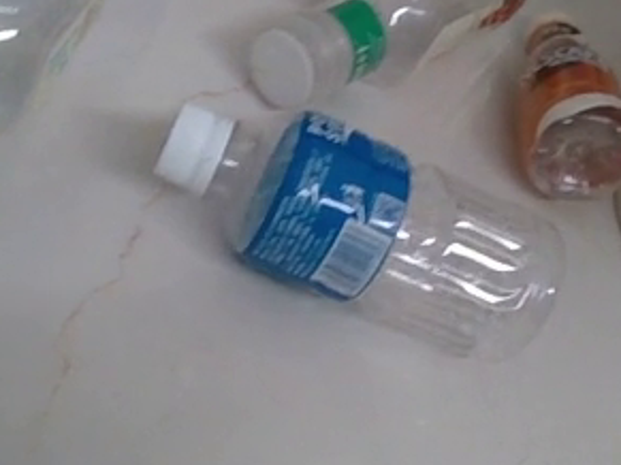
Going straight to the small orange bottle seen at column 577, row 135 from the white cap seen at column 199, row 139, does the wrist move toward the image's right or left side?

Right

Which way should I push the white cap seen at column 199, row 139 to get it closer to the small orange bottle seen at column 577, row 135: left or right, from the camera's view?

Right

